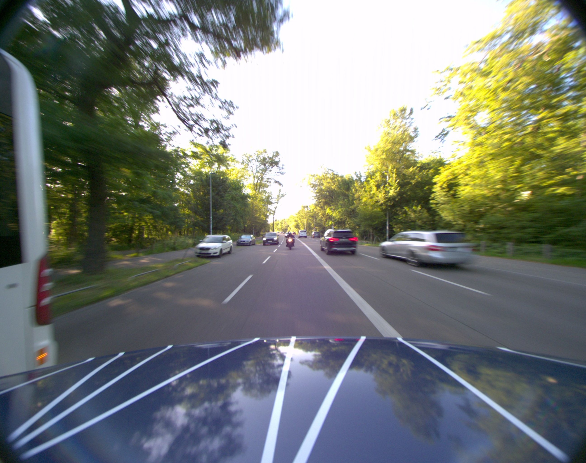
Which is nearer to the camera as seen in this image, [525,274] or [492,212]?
[525,274]

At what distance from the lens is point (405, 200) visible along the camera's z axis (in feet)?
87.4

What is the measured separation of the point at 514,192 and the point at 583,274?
11.5 metres

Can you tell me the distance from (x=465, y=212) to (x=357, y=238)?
1311cm

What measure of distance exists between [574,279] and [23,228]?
1225 cm

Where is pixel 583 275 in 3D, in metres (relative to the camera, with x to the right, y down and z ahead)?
(10.39, 1.48, 7.38)

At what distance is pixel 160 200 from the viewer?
2119 centimetres

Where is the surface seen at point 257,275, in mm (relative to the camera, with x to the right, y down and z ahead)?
(-1476, 1657, 8280)

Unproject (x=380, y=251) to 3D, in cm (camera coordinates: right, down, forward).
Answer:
(658, 136, 1564)

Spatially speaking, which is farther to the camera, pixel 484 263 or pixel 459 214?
pixel 459 214

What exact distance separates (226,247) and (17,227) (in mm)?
13999

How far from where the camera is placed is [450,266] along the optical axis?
21.2ft

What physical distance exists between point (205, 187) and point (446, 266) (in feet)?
89.9

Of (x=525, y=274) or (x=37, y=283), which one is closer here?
(x=37, y=283)

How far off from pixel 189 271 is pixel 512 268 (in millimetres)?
11585

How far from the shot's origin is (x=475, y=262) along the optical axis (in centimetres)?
590

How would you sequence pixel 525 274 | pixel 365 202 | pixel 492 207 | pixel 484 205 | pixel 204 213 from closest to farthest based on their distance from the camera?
pixel 525 274 < pixel 484 205 < pixel 492 207 < pixel 365 202 < pixel 204 213

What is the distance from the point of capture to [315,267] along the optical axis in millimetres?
9408

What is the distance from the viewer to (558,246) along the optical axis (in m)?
11.3

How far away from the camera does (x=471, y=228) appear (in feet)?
54.3

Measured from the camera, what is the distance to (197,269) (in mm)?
10097

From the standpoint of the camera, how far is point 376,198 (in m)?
23.6

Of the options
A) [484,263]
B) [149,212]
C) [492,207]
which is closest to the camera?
[484,263]
